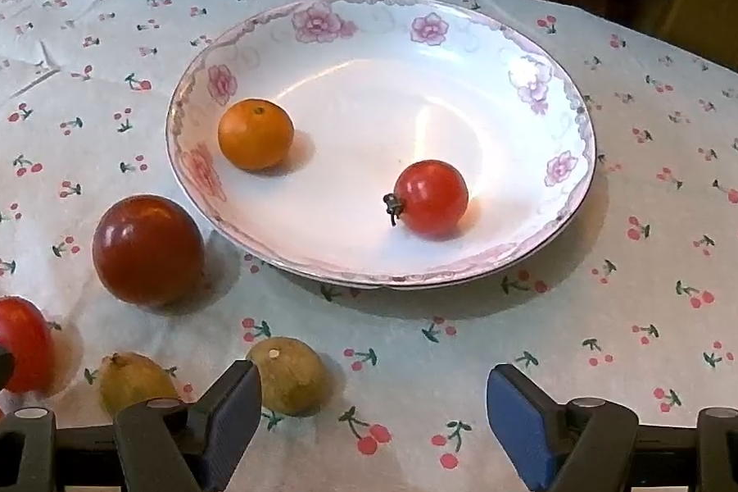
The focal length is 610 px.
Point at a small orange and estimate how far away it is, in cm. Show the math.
Pixel: (253, 129)
Edge pixels: (218, 134), (293, 134)
Span in the image = 293 − 218 = 75 px
True span ≈ 3.1 cm
Depth = focal length × true span ÷ span in the image = 610 × 3.1 ÷ 75 = 25.2 cm
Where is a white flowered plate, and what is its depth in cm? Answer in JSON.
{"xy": [381, 81], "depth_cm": 29.5}
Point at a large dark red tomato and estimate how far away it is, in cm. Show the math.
Pixel: (149, 252)
Edge pixels: (147, 195), (147, 304)
Span in the image = 304 − 195 = 109 px
True span ≈ 3.9 cm
Depth = focal length × true span ÷ span in the image = 610 × 3.9 ÷ 109 = 21.8 cm
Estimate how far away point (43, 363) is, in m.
0.187
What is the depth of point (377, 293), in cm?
22.9
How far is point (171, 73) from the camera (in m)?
0.303
